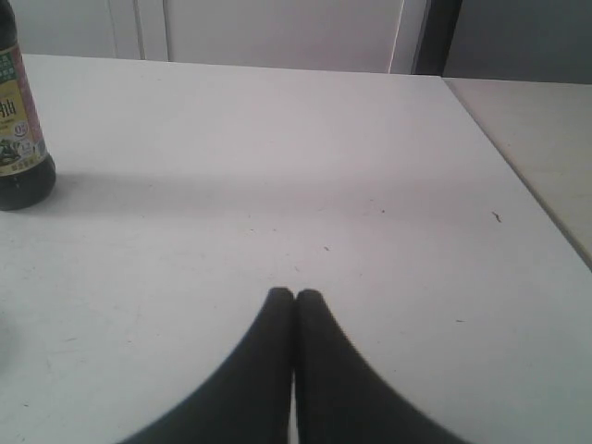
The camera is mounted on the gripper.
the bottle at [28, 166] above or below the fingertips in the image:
Above
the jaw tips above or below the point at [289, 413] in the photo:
Above
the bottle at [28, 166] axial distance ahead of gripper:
26.0 centimeters
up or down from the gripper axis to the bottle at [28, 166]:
Down
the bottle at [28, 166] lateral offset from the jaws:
Left 21.2 centimeters
